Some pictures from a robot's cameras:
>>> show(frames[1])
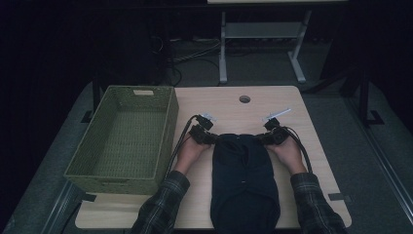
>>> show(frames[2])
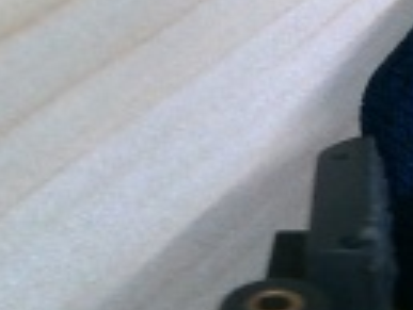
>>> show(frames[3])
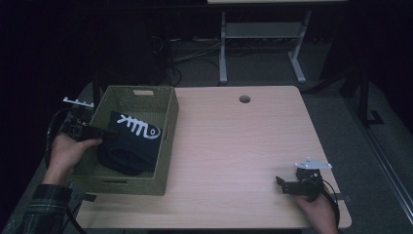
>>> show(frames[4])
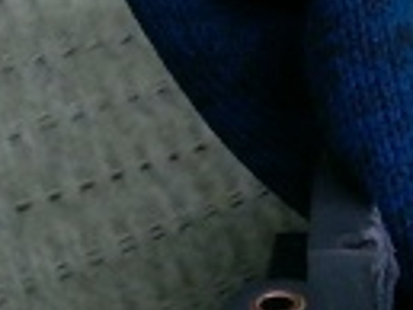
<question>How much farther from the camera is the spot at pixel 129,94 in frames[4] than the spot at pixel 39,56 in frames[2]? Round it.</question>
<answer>14 centimeters</answer>
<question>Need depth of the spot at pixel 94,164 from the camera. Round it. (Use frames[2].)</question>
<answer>12 centimeters</answer>
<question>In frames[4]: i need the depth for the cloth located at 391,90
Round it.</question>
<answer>9 centimeters</answer>
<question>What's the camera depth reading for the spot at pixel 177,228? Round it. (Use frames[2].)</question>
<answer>11 centimeters</answer>
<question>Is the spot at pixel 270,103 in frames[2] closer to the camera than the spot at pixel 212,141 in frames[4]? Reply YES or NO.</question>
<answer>YES</answer>
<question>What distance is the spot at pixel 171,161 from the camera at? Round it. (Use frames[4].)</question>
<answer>26 centimeters</answer>
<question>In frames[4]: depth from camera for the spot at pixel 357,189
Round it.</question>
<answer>9 centimeters</answer>
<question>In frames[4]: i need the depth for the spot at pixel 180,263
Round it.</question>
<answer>24 centimeters</answer>
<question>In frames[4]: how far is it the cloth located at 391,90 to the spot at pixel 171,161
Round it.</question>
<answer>17 centimeters</answer>
